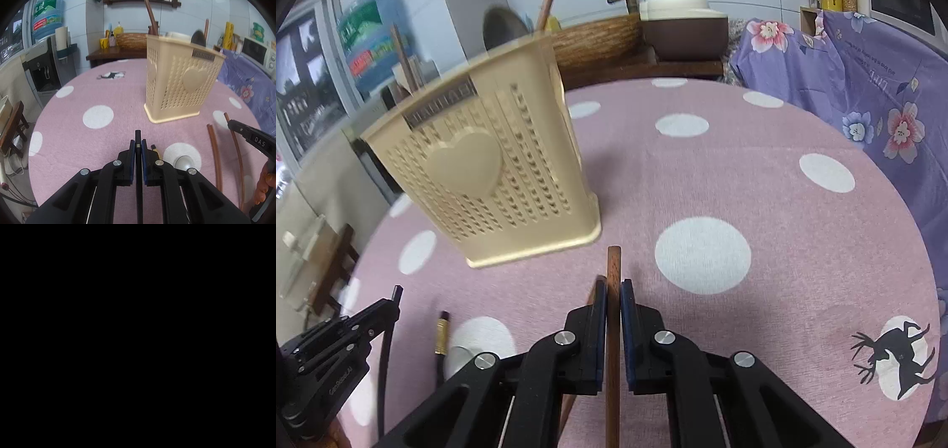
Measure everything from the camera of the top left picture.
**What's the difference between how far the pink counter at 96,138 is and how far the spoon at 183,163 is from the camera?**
~4.3 cm

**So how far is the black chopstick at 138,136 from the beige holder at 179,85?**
~10.1 cm

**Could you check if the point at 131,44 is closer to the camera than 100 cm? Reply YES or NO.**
YES

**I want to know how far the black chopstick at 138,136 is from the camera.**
~12.1 cm

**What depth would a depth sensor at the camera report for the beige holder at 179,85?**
~15.3 cm

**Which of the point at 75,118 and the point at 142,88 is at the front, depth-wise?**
The point at 75,118

